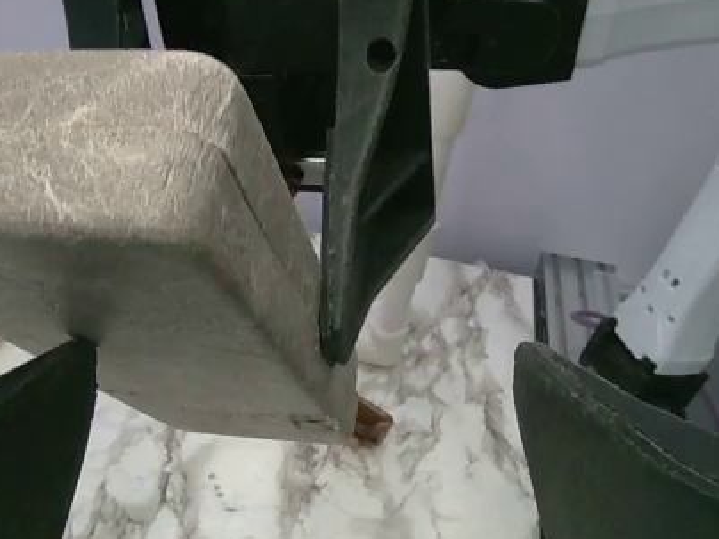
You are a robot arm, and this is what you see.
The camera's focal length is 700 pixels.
1. I need to know which is nearer the camera, the surface at (283, 523) or the surface at (623, 219).
A: the surface at (623, 219)
B: the surface at (283, 523)
B
2. I need to know which is nearer the camera, the surface at (127, 472) or the surface at (331, 219).
A: the surface at (331, 219)
B: the surface at (127, 472)
A
3. I need to know which is nearer the camera, the surface at (376, 442) or the surface at (408, 338).
A: the surface at (408, 338)
B: the surface at (376, 442)
B
4. 100 cm — is the surface at (387, 420) closer than that to the camera?
A: No
B: Yes
B
5. Distance, the surface at (331, 219) to the surface at (623, 219)?
A: 350.6 cm
B: 766.5 cm
C: 73.3 cm
D: 160.3 cm
C
6. How far is the surface at (127, 472) to the surface at (283, 523)?
A: 7.9 cm
B: 13.7 cm
B
